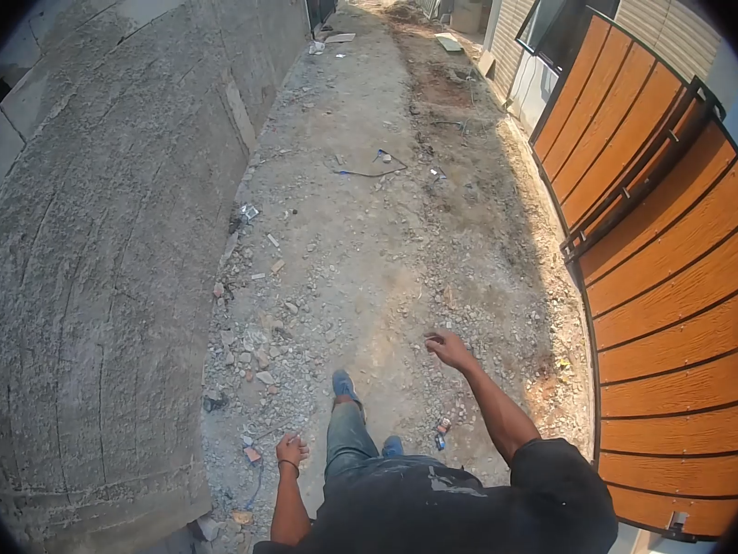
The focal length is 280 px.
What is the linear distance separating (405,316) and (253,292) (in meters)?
0.878

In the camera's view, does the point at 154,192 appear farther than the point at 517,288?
No

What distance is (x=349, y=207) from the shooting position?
6.069 feet

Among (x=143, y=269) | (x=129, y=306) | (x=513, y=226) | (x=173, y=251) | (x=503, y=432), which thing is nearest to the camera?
(x=503, y=432)

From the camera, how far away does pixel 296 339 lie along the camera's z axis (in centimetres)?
148.5

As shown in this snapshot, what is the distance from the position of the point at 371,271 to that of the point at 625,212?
1.577 meters

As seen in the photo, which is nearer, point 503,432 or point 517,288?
point 503,432

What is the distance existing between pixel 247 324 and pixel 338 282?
575 millimetres

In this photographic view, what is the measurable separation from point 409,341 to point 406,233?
0.707 metres

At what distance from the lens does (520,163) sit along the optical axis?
213.7 cm

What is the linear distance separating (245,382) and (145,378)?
59.2 centimetres

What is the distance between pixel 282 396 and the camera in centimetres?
135.0

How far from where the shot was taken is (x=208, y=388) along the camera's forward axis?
1282mm

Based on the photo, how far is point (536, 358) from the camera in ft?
5.143

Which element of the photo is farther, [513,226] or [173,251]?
[513,226]

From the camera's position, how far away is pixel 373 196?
6.270ft

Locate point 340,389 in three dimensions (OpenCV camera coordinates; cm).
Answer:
(-14.0, 54.0, 128.9)

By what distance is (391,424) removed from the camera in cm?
131.1

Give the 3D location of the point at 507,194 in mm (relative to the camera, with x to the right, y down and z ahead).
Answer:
(1154, -690, 2090)

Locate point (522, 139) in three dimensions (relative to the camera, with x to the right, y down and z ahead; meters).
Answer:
(1.480, -1.346, 2.219)

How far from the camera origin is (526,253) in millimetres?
1829

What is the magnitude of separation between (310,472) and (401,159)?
226.0 cm

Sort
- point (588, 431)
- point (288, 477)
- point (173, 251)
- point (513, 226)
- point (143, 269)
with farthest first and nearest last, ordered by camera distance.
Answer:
point (513, 226) > point (588, 431) > point (173, 251) > point (143, 269) > point (288, 477)
